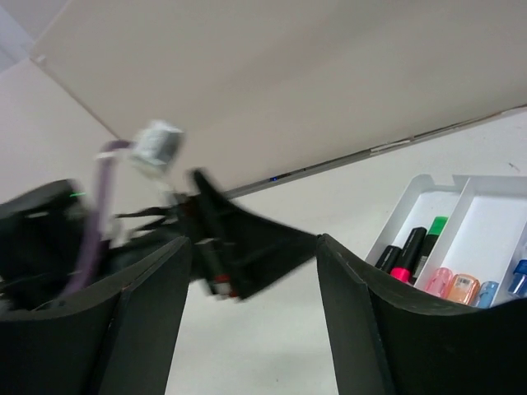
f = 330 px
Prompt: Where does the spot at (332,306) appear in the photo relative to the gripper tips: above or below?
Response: Below

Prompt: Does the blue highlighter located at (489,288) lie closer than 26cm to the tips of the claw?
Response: No

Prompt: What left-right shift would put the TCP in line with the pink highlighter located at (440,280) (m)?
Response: Right: 0.214m

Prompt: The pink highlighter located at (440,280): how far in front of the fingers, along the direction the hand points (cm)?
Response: 9.2cm

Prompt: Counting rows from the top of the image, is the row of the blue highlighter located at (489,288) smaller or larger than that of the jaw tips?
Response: Larger

